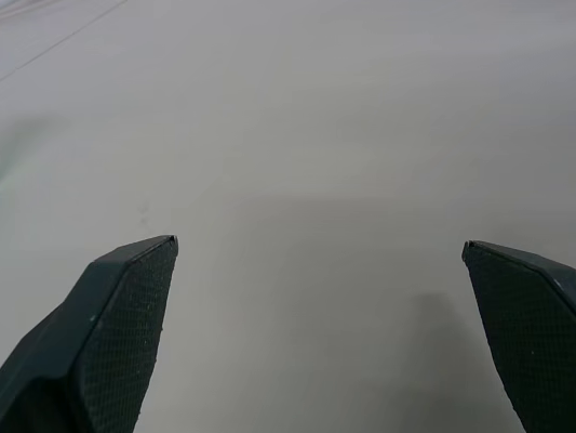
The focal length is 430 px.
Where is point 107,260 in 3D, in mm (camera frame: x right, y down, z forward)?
(-32, 8, 76)

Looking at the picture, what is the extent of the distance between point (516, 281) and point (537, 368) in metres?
0.016

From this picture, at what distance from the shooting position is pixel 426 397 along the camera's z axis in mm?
92

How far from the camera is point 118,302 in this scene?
6.8 centimetres

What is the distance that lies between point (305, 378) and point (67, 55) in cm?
31.7

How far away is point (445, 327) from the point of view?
10.3 centimetres

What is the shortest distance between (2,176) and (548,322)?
0.263 m

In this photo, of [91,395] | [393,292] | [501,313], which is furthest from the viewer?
[393,292]

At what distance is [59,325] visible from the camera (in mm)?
62

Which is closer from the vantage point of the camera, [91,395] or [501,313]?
[91,395]

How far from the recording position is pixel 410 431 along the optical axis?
0.088 metres

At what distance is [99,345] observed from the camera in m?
0.062

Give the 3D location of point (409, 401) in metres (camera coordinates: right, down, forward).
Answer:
(0.027, 0.041, 0.093)

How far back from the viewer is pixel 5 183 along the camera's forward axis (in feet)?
0.755

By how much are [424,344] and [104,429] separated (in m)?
0.072

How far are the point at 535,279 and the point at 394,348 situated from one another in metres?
0.041

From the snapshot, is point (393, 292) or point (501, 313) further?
point (393, 292)

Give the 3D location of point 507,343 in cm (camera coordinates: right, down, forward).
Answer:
(4.2, 2.5, 8.1)

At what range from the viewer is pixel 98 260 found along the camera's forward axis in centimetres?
7.6

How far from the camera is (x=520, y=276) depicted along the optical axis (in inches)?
3.06

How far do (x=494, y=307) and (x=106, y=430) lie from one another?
0.245 feet

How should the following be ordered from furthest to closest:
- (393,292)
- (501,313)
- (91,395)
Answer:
(393,292)
(501,313)
(91,395)
